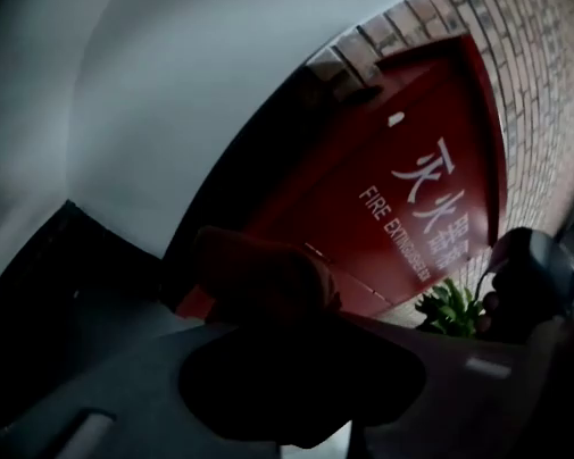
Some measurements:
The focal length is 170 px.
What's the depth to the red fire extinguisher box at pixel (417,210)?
15.4 cm
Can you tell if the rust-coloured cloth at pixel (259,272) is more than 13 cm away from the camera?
No
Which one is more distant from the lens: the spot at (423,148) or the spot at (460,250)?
The spot at (460,250)
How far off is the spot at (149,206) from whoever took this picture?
18.1 cm
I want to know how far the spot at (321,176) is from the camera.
13.8 cm
